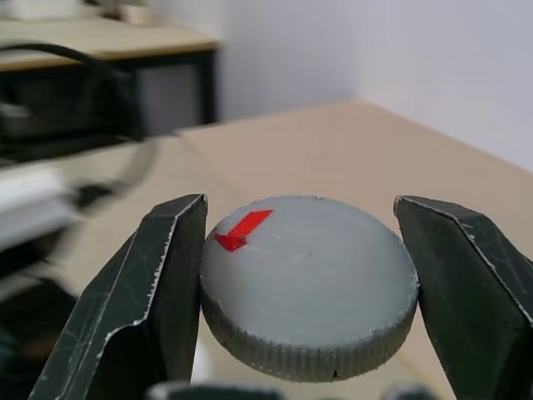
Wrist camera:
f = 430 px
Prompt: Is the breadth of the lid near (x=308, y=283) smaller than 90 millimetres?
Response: Yes

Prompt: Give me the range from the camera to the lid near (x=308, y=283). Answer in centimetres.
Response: 8.5 centimetres

